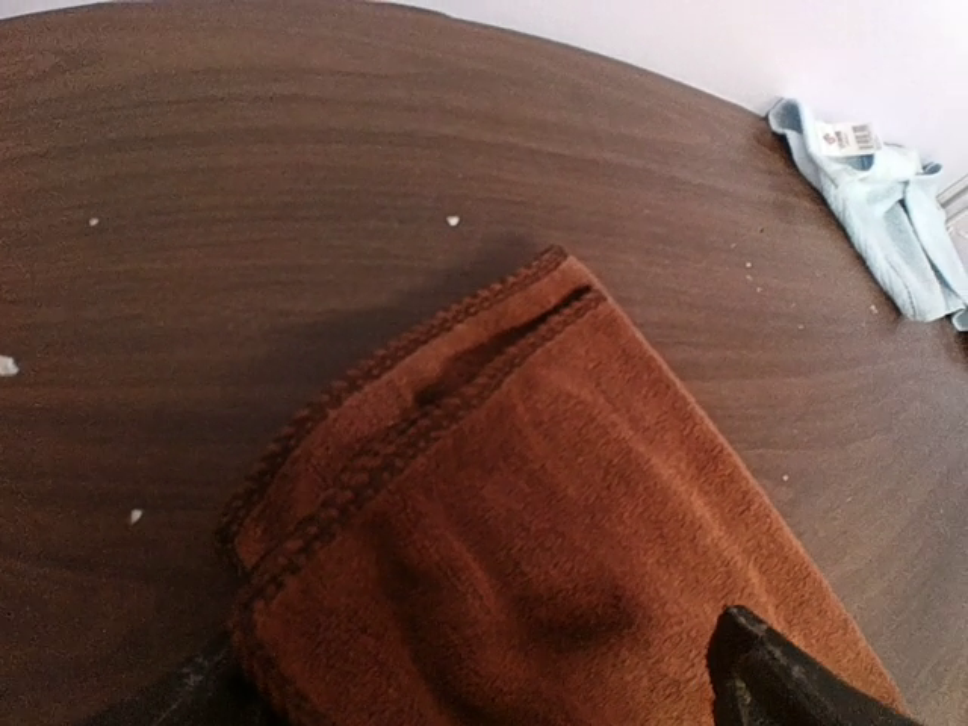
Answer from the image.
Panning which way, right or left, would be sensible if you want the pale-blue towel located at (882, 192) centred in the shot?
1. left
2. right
2

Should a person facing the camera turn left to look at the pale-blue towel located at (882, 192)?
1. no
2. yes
2

